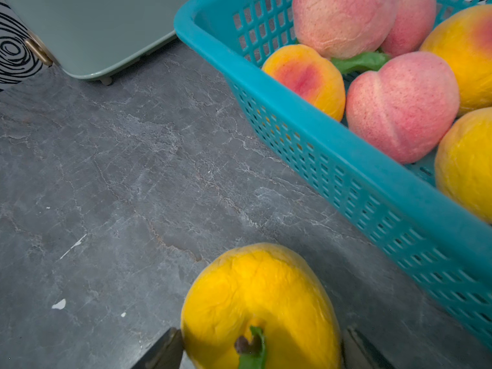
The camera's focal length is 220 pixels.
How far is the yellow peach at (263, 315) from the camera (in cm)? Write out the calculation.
Actual size ≈ 6.6 cm
Opposite edges: (181, 315), (334, 315)
Size in pixels = 334 − 181 = 153 px
Depth = focal length × actual size ÷ size in pixels = 220 × 6.6 ÷ 153 = 9.5 cm
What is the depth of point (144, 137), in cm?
24.6
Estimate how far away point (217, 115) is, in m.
0.25
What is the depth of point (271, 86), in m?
0.10
